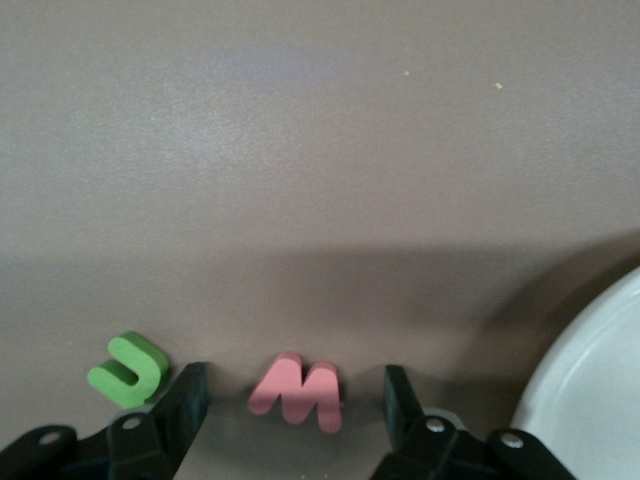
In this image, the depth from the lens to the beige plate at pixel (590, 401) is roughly 14.1 centimetres.
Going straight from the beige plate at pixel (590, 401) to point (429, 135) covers 11.4 centimetres.
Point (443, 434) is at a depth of 10.6 centimetres.
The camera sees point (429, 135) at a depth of 14.2 centimetres.
